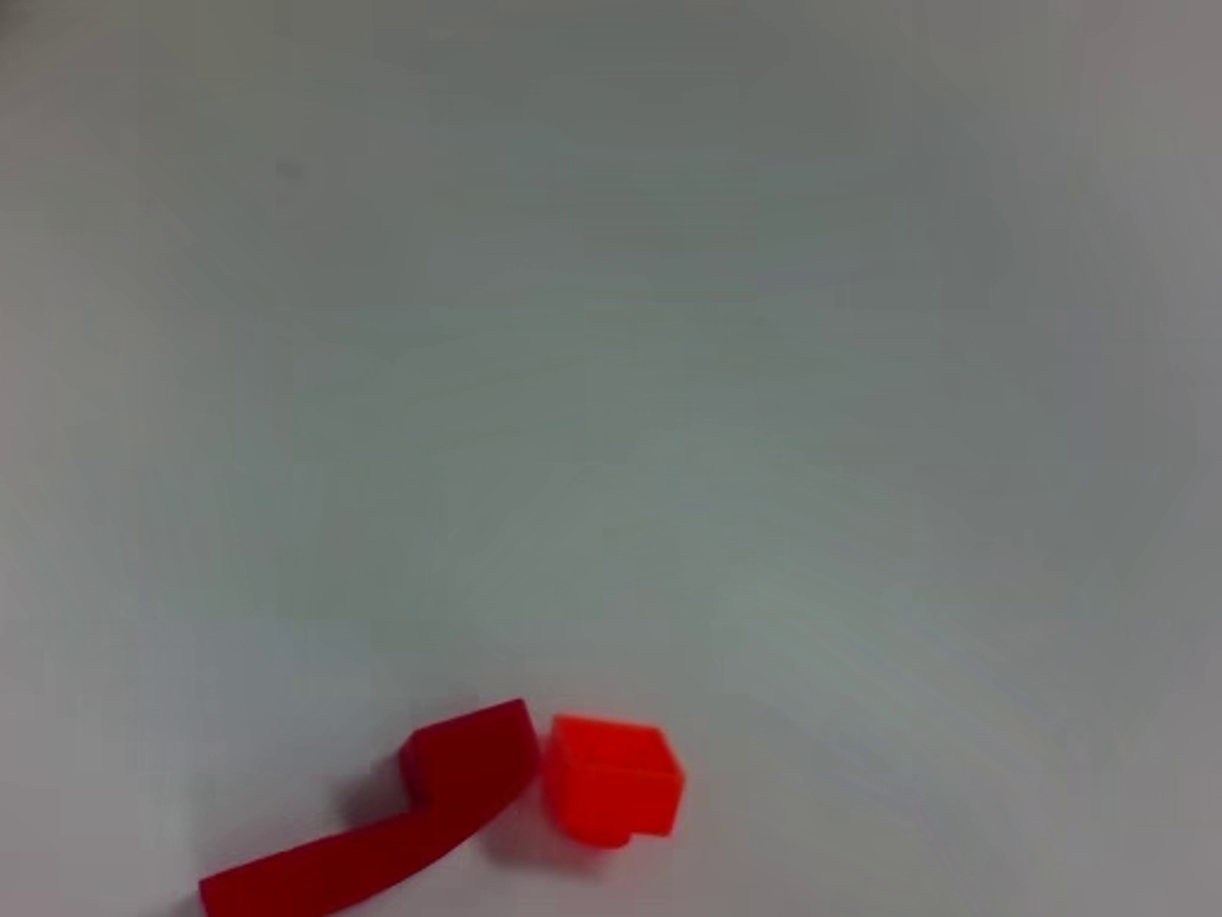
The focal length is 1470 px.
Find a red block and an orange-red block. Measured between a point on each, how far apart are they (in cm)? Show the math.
Red block: pixel (473, 763), depth ≈ 19.0 cm
Orange-red block: pixel (611, 773), depth ≈ 19.0 cm
Gap in the image plane ≈ 1.8 cm
Depth gap = 19.0 − 19.0 = 0.0 cm
Distance = √(gap in the image plane² + depth gap²) = √(1.8² + 0.0²) = 1.8 cm
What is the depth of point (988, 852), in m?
0.211
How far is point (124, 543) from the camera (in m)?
0.204
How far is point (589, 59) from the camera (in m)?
0.236
